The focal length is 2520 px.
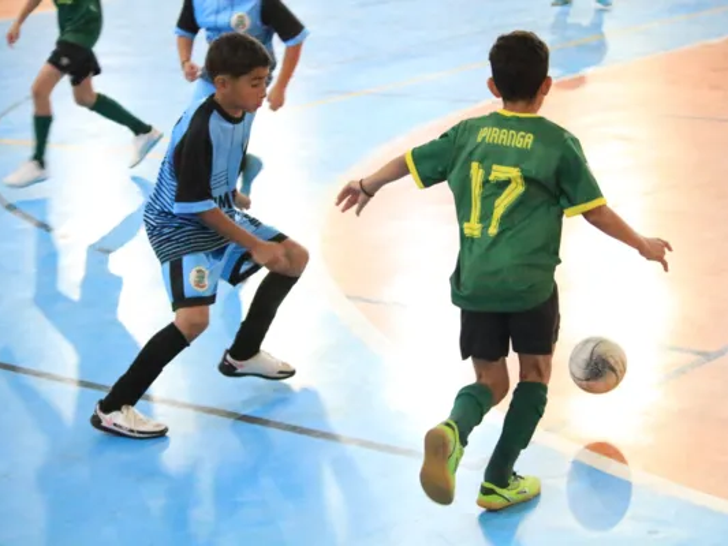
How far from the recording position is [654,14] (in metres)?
22.0

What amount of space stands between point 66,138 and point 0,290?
439 centimetres

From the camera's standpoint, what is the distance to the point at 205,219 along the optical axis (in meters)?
8.50

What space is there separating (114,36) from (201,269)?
13.2 meters

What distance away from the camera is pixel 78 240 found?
42.3 ft

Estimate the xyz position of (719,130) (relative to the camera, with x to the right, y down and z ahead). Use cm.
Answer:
(217, -87, 1538)

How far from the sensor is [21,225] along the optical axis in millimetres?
13329

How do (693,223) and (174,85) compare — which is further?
(174,85)

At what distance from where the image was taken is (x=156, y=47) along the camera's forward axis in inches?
825

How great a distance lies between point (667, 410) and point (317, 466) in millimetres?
1364

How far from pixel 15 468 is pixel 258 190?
212 inches

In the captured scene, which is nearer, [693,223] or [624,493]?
[624,493]

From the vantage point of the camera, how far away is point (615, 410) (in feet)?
29.8

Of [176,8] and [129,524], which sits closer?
[129,524]

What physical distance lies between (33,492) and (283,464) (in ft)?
2.77

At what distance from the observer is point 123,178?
14614 millimetres

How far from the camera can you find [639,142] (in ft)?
49.2

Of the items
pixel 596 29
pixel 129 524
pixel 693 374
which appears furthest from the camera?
pixel 596 29

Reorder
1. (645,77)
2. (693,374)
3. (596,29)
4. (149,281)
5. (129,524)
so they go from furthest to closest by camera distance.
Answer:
(596,29), (645,77), (149,281), (693,374), (129,524)

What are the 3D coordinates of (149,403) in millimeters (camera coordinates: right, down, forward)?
(-812, 494, 9554)

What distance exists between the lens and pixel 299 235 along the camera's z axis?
12.6m

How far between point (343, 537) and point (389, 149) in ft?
24.9

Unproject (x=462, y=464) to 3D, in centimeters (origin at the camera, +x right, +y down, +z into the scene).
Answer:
(33, 64, 846)
